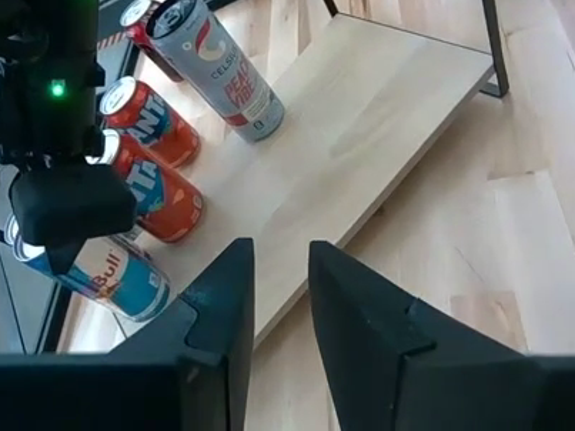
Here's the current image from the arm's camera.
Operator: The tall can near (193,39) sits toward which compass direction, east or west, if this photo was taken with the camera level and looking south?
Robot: east
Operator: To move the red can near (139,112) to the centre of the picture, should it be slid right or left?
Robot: right
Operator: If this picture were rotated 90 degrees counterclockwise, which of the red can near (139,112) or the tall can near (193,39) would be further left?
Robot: the tall can
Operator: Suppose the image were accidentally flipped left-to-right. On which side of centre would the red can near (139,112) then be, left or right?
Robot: right
